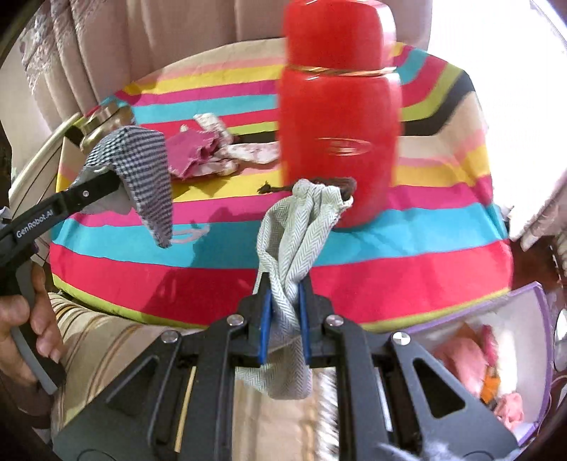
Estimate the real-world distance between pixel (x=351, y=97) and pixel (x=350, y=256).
15.8 cm
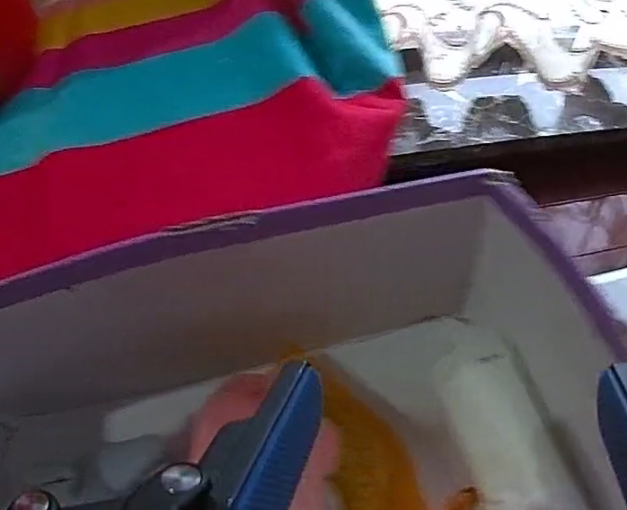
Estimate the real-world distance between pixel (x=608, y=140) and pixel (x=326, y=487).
103.7 cm
